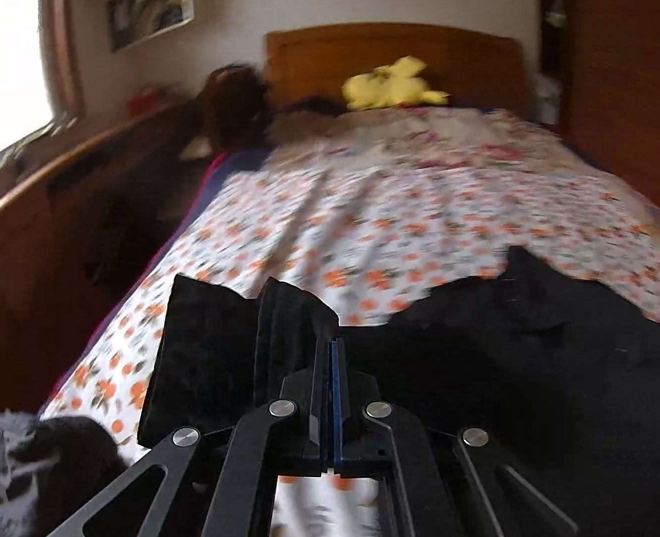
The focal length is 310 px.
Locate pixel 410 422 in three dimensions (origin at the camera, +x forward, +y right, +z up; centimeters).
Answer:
(7.0, 2.1, -4.0)

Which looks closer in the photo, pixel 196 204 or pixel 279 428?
pixel 279 428

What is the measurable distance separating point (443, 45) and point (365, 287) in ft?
5.261

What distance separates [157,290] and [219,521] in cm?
57.3

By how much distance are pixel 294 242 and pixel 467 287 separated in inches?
12.32

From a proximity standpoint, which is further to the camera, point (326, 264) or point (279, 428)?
point (326, 264)

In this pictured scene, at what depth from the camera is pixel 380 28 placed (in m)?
1.283

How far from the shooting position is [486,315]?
379 millimetres

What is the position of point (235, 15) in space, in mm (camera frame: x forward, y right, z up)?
(1283, -559, 1488)

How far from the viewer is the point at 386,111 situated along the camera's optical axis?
1294 millimetres

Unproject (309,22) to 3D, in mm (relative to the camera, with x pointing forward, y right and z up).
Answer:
(1324, -120, 1387)

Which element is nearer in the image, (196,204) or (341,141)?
(196,204)

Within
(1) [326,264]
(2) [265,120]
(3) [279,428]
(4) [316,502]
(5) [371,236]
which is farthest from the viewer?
(2) [265,120]

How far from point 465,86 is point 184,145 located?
61.63 inches

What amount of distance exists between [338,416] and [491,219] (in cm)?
65.5

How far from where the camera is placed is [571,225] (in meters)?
0.561

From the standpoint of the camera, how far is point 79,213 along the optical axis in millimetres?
805

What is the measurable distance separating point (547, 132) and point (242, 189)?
145.9cm

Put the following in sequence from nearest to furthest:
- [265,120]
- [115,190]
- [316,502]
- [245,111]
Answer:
[316,502], [115,190], [245,111], [265,120]

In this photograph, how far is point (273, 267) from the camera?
1.651ft

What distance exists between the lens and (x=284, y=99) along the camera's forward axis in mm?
1502

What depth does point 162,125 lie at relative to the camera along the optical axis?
4.101ft

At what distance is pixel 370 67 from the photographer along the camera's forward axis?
1.383m
